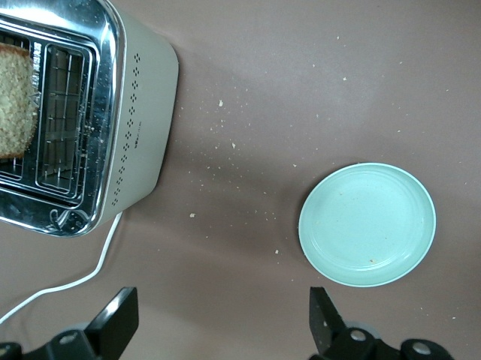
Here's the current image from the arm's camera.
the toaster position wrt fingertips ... Left by 4.4in, up by 6.0in, forward by 4.3in.
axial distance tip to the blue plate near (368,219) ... 11.2in.
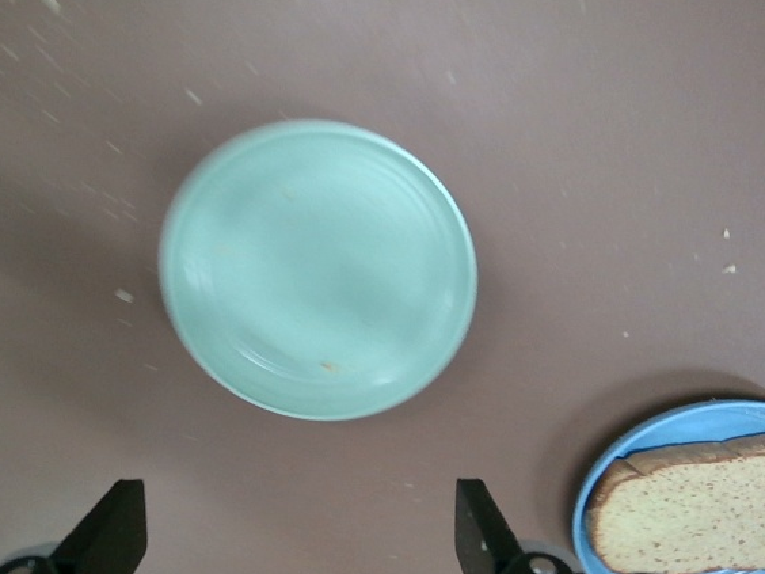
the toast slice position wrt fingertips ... Right by 10.1in, down by 4.5in, forward by 8.0in.
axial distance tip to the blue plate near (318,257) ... 7.6in.
